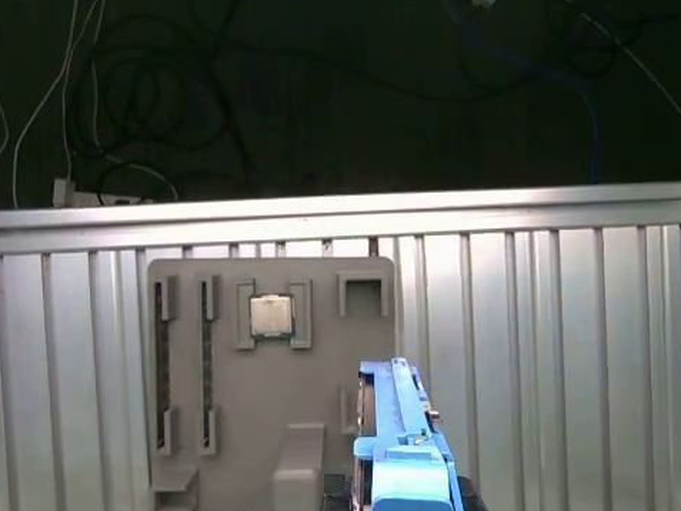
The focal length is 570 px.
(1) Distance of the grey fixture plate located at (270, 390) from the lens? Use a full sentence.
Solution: The photo places the grey fixture plate located at (270, 390) at a depth of 48.0 cm.
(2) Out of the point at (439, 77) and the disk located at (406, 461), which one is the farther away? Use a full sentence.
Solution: Of the pair the point at (439, 77) and the disk located at (406, 461), the one farther out is the point at (439, 77).
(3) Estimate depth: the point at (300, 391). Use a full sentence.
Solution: The point at (300, 391) has a depth from the camera of 48.0 cm.
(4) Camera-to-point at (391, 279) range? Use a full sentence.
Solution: The estimated depth of the point at (391, 279) from the camera is 48.4 cm.
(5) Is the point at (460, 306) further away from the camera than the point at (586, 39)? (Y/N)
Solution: N
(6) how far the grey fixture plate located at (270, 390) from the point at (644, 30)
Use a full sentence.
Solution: As the crow flies, the grey fixture plate located at (270, 390) to the point at (644, 30) is 132.8 cm.
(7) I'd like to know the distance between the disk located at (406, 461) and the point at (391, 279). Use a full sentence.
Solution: Going straight from the disk located at (406, 461) to the point at (391, 279) covers 35.8 cm.
